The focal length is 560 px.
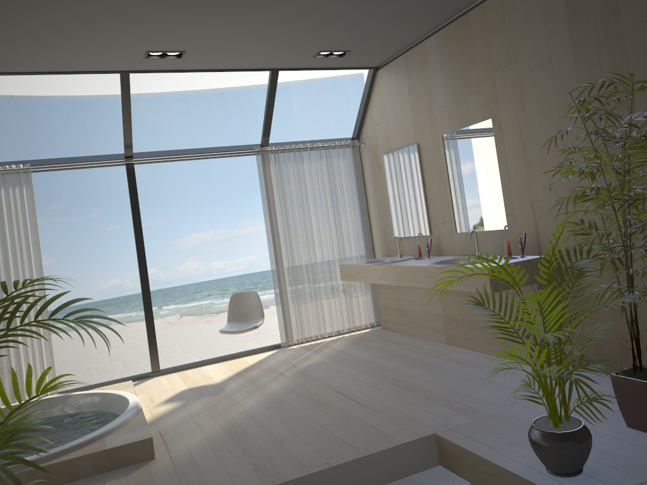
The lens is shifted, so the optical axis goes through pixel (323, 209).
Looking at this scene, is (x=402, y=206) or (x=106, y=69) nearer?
(x=106, y=69)

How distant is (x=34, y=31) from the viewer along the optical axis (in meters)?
3.74

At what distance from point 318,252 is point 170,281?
10.4m

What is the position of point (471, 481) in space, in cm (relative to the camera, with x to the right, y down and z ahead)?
(73, 136, 278)

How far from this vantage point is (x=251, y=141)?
16.1 meters

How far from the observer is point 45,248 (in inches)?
556

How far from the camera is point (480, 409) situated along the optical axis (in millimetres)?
3297

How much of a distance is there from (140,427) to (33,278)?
2.14 metres

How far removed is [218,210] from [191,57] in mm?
11360

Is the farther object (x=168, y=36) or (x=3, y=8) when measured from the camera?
(x=168, y=36)

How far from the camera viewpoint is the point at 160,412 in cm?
414

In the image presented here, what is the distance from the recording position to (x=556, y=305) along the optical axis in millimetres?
2476

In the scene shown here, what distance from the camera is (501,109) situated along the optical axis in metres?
4.21

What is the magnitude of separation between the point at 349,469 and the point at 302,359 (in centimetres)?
241

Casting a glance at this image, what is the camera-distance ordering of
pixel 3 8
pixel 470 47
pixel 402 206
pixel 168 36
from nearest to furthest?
pixel 3 8 → pixel 168 36 → pixel 470 47 → pixel 402 206

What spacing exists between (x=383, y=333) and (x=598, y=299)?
8.58 feet

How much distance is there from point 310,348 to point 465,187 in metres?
2.25

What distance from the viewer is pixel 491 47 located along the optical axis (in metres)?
4.23

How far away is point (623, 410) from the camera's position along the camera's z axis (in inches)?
109

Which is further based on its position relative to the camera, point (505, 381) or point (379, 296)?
point (379, 296)

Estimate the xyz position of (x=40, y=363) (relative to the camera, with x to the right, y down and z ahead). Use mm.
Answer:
(-2482, 1354, 4899)

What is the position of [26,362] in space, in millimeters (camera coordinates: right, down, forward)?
(-2565, 1326, 4837)

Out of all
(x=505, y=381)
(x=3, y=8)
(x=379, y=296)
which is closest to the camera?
(x=3, y=8)
